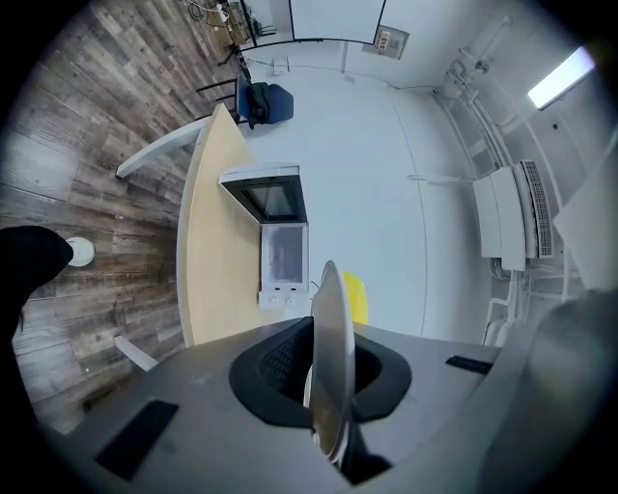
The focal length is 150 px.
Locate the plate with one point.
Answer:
(328,368)

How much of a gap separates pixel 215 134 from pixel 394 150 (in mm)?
1551

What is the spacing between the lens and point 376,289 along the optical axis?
112.6 centimetres

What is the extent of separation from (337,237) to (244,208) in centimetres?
79.5

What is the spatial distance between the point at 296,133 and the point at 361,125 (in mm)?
675

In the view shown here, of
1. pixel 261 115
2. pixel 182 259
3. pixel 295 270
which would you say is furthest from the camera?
pixel 261 115

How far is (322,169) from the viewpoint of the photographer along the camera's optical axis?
1186mm

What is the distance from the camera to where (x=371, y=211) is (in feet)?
3.801

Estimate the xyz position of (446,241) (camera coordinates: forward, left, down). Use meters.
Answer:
(1.133, -1.341, -0.041)

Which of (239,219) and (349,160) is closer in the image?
(239,219)

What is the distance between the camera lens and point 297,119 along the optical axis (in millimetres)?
1224

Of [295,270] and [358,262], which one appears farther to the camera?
[358,262]

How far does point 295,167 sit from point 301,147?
1.140 metres

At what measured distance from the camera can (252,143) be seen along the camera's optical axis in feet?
4.001

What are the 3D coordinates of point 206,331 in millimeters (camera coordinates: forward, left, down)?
(283, 258, 212)

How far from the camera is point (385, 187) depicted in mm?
1167

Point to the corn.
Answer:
(355, 297)

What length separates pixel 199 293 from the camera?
28.1 centimetres

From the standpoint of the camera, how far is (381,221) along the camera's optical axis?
115.3 cm
